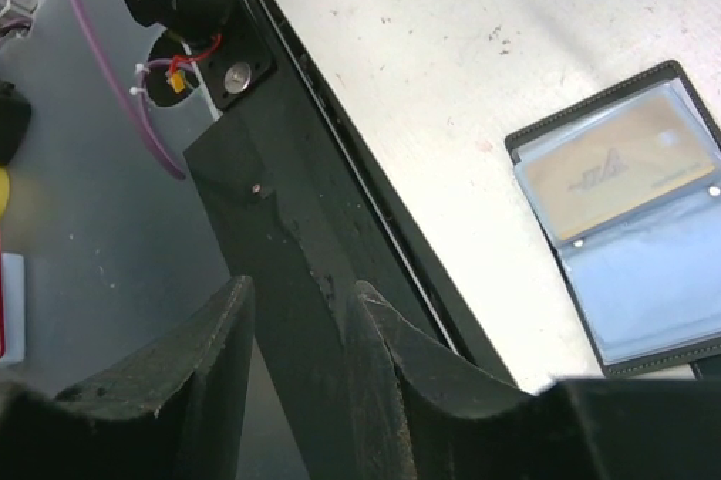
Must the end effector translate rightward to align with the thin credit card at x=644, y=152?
yes

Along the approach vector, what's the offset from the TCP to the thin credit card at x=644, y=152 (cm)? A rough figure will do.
15 cm

